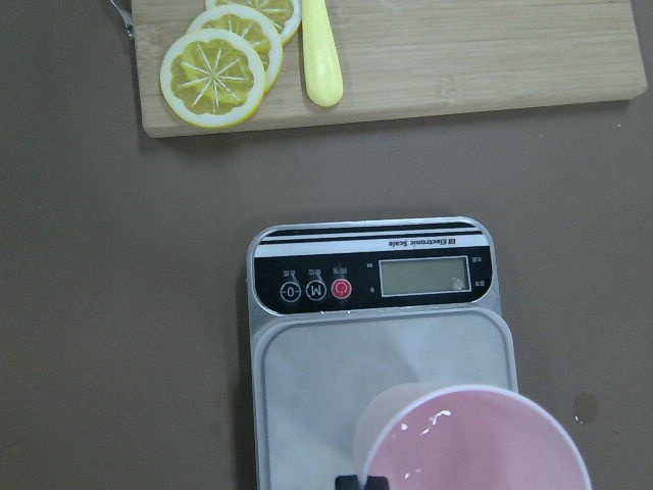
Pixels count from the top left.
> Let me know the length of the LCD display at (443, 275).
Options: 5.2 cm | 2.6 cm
5.2 cm
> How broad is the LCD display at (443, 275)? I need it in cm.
2.0 cm
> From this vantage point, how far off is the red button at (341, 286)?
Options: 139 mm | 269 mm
269 mm
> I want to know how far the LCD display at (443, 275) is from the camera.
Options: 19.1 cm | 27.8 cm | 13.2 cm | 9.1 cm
27.8 cm
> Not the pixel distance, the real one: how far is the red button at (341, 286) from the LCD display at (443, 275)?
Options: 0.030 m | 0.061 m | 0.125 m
0.061 m
